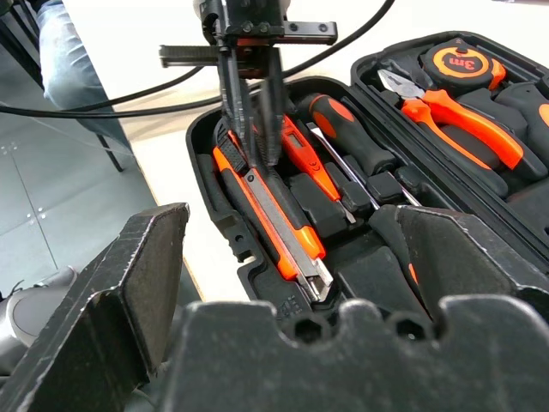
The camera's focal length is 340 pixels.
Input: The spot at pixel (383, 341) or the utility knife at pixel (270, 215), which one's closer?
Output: spot at pixel (383, 341)
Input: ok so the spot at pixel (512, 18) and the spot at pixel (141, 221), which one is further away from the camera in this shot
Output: spot at pixel (512, 18)
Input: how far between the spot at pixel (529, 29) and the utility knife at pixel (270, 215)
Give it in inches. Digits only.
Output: 13.7
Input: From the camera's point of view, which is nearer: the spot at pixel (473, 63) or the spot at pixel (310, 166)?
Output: spot at pixel (310, 166)
